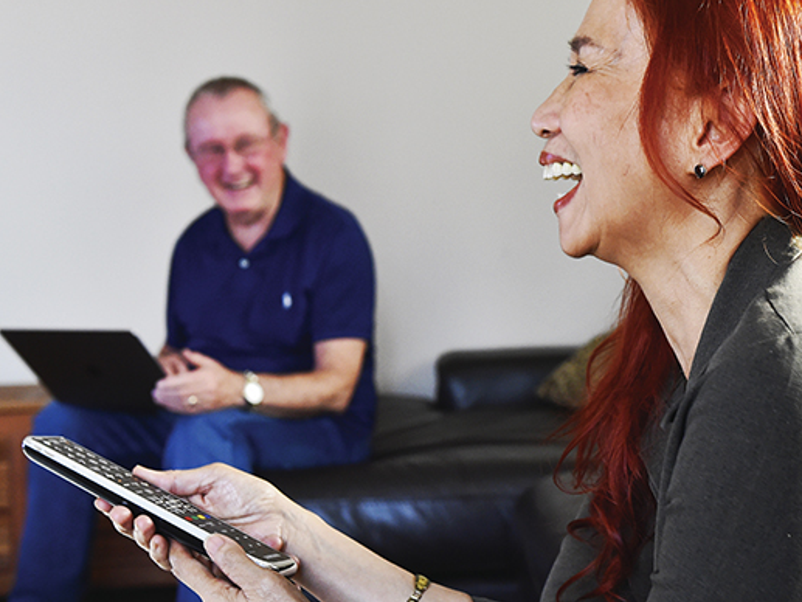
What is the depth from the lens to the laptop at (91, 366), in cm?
227.1
